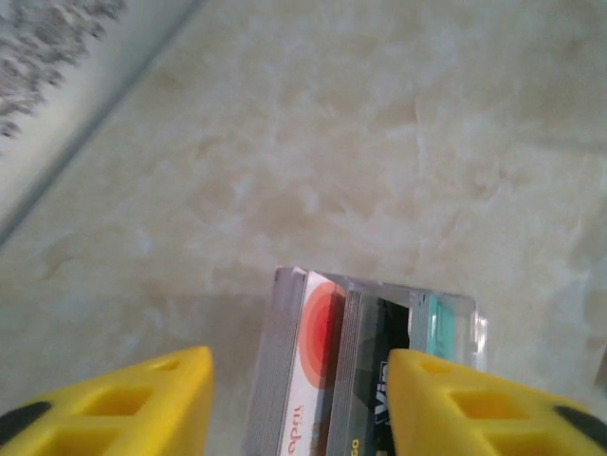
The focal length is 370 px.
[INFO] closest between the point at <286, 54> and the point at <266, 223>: the point at <266, 223>
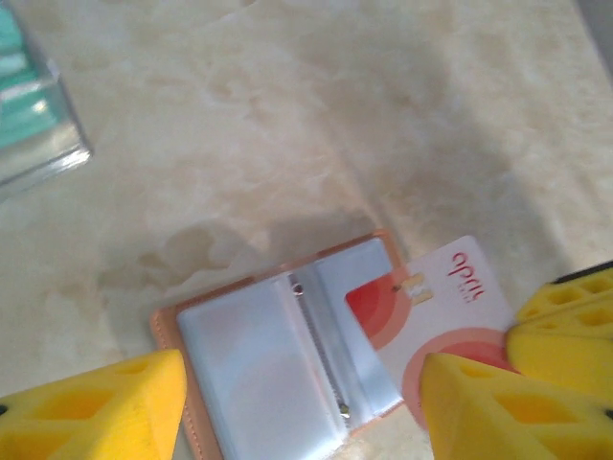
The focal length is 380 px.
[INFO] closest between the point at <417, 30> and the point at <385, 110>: the point at <385, 110>
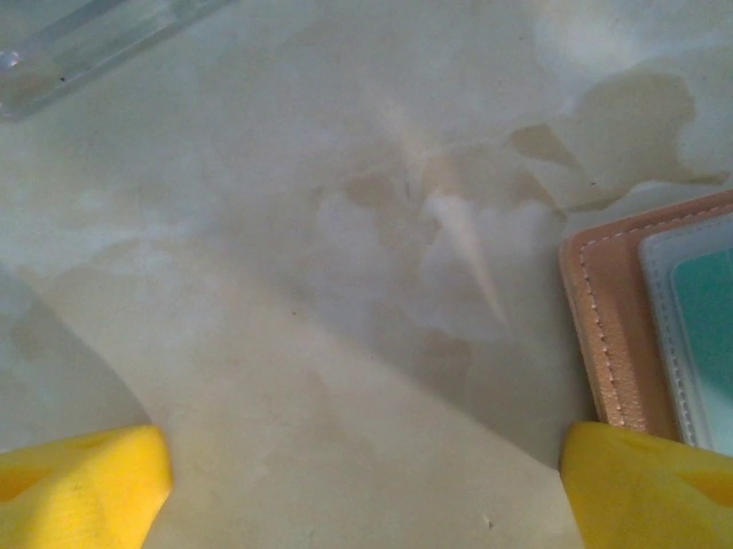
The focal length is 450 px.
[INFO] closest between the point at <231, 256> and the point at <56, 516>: the point at <56, 516>
